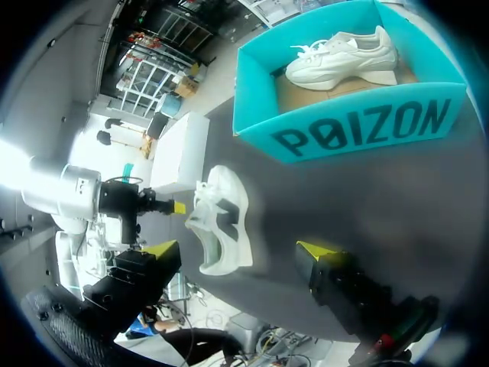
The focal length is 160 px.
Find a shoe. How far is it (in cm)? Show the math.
Pixel: (216, 219)
Endpoints: (185, 222), (245, 218)
Size in the image = √((245 - 185)² + (222 - 218)²) = 60 px
Actual size ≈ 14.6 cm
Depth = focal length × actual size / size in the image = 160 × 14.6 / 60 = 38.9 cm
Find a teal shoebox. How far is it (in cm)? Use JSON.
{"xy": [367, 125], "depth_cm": 16.1}
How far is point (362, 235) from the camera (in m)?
0.21
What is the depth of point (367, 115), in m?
0.14
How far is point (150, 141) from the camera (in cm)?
416.1
